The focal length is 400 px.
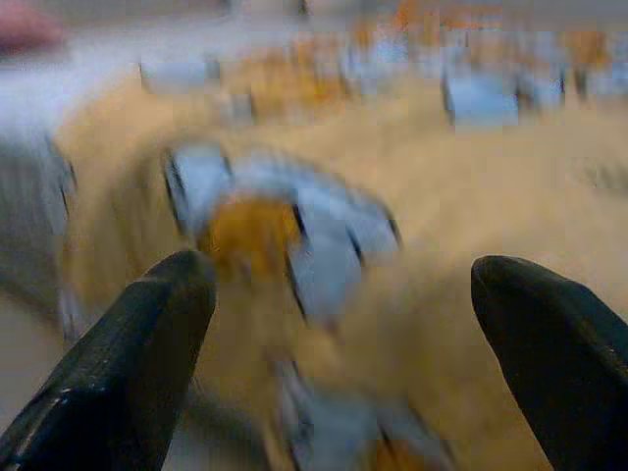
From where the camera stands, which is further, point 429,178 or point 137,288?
point 429,178

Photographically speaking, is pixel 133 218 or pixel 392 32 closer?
pixel 133 218

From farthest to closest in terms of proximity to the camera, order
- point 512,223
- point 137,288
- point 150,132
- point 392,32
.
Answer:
point 392,32
point 150,132
point 512,223
point 137,288

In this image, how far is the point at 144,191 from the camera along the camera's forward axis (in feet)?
1.654

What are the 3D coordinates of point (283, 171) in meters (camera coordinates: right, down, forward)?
(-0.035, -0.066, 0.437)

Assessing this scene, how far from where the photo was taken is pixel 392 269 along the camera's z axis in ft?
1.126

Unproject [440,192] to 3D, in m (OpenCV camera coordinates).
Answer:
(0.116, -0.036, 0.368)

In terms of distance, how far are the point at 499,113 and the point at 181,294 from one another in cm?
50.2

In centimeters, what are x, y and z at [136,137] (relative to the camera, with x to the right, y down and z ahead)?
(-23.4, -12.4, 52.2)

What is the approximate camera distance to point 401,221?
0.356 m

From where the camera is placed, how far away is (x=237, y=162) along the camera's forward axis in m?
0.465

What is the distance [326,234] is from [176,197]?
0.206m

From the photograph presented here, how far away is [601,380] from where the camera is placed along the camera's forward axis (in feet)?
0.205

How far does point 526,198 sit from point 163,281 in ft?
1.149

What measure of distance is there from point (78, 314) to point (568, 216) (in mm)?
649

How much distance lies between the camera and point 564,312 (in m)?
0.070

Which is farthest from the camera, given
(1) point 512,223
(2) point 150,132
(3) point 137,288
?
(2) point 150,132

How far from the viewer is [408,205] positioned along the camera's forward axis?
365mm

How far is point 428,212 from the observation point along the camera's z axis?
35.4 centimetres

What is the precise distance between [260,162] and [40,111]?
49.1cm

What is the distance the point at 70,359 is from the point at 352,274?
0.316 metres

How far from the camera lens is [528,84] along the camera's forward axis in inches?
22.17

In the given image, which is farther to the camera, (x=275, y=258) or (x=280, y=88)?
(x=280, y=88)
